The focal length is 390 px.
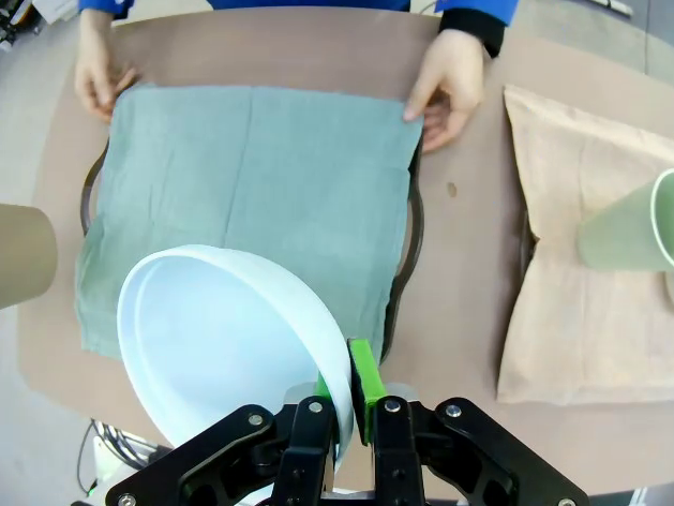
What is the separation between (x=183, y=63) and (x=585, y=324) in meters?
0.61

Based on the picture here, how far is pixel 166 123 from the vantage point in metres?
0.45

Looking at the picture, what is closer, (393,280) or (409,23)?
(393,280)

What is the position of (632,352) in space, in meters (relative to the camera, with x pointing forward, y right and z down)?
(0.362, 0.356, 0.118)

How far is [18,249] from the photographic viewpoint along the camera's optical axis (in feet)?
0.60

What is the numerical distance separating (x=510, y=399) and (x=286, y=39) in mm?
519

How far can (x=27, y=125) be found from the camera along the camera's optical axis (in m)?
1.50

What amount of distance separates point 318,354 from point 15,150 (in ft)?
7.44

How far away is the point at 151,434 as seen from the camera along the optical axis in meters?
0.42

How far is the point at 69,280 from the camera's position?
454 mm

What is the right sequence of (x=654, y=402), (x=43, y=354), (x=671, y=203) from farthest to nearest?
(x=43, y=354)
(x=654, y=402)
(x=671, y=203)

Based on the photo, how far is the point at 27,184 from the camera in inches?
57.99

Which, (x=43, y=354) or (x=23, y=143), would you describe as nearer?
(x=43, y=354)

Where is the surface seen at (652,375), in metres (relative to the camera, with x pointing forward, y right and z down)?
(0.350, 0.389, 0.150)

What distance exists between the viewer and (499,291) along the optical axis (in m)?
0.40

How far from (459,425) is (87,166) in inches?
22.17

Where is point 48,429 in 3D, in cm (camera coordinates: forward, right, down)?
(132.8, -135.4, 81.3)

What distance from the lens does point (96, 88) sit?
0.41m

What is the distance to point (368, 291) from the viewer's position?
15.97 inches

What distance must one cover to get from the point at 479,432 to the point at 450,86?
14.26 inches

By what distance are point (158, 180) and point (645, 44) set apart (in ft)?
6.72

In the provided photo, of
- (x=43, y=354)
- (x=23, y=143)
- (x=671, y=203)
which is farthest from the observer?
(x=23, y=143)
